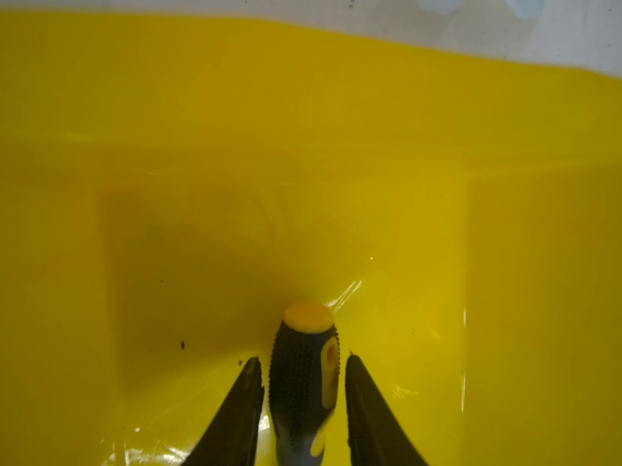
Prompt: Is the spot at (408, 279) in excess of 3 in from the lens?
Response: yes

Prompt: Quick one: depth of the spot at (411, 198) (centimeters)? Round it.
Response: Depth: 12 cm.

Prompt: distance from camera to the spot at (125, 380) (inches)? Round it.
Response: 4 in or so.

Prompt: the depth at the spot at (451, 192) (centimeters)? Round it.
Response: Roughly 13 cm.

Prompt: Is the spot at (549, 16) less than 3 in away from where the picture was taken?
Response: no

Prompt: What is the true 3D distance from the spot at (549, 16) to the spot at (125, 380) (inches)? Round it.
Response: About 11 in.

